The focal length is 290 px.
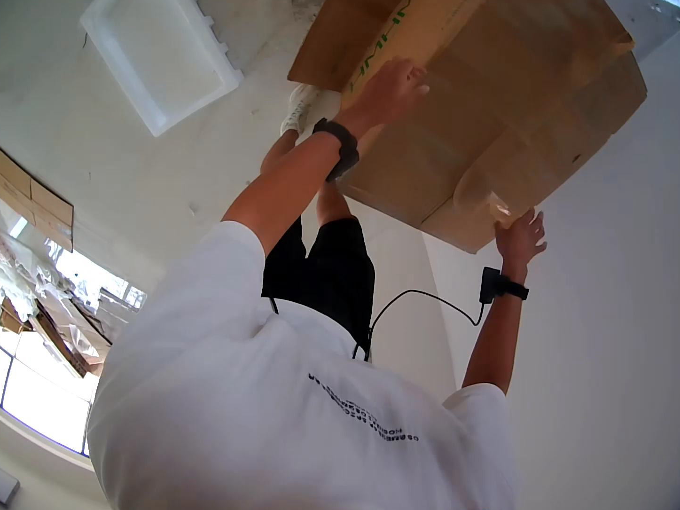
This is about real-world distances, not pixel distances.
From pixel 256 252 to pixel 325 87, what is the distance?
0.83 metres

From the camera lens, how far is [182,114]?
0.90 m

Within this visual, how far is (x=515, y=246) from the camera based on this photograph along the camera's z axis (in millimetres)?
478

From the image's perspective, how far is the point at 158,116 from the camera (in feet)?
2.92

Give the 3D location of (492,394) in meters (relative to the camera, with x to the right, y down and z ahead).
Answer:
(0.217, 0.202, 0.338)

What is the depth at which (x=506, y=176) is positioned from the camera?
578 millimetres

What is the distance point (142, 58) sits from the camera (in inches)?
28.84

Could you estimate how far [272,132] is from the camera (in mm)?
1051

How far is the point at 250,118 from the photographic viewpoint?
102.2cm

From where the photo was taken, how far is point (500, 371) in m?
0.40

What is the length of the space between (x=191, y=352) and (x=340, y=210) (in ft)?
2.45

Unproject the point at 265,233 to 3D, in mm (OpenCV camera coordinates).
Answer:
(-90, -26, 344)

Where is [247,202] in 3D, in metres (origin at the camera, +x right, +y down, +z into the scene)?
(-0.110, -0.062, 0.328)

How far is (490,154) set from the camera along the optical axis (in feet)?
1.75

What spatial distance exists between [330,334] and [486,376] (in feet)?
0.93
